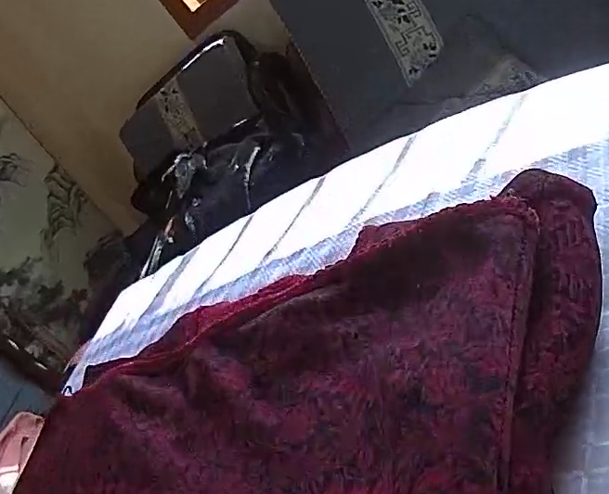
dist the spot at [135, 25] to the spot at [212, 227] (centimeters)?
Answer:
Approximately 100.2 cm.
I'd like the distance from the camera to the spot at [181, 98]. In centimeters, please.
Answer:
It's roughly 158.4 cm from the lens.
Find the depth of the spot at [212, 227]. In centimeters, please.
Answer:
101.6 cm or so.
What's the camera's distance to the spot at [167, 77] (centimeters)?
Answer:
About 163.8 cm.
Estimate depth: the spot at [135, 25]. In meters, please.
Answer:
Depth: 1.656 m.
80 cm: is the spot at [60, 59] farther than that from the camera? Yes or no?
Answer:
yes
